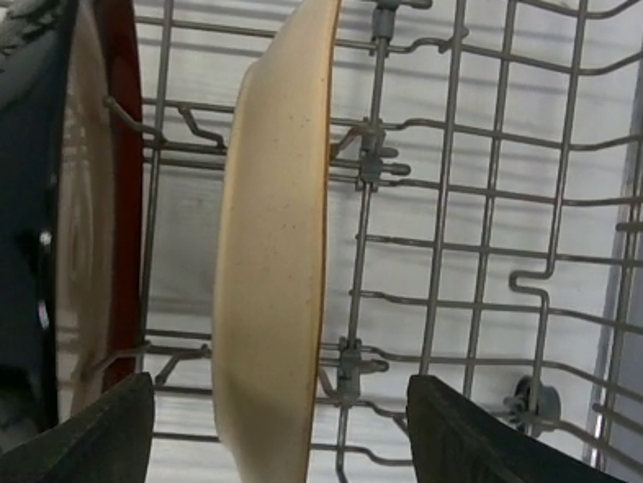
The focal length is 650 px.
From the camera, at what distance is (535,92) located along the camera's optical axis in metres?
0.369

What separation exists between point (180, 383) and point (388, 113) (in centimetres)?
18.8

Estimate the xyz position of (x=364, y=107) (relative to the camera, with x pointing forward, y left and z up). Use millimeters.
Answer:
(357, -23, 72)

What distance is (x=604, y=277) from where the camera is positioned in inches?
14.87

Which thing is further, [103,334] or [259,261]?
[103,334]

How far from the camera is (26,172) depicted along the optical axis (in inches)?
5.11

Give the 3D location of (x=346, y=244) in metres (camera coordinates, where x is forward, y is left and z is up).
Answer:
(0.360, -0.013, -0.002)

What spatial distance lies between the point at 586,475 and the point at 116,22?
23.2cm

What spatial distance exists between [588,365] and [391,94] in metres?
0.194

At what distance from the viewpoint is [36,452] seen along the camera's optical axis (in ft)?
0.307

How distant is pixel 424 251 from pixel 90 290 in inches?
7.26

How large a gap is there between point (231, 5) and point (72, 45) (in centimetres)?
21.7

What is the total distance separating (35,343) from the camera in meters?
0.130

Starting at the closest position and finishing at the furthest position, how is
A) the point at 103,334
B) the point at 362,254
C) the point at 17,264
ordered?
the point at 17,264 < the point at 103,334 < the point at 362,254

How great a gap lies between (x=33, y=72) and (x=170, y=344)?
235 millimetres

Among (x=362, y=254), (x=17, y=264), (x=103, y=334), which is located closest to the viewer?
(x=17, y=264)

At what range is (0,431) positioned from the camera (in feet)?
0.454

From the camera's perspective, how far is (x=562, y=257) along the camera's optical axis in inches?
14.53

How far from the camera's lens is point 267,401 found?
149 millimetres

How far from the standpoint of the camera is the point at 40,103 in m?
0.134

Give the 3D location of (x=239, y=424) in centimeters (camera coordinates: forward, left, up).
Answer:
(16.3, 2.1, -4.7)

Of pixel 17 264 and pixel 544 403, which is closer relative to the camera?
pixel 17 264

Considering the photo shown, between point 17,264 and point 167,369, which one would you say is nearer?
point 17,264
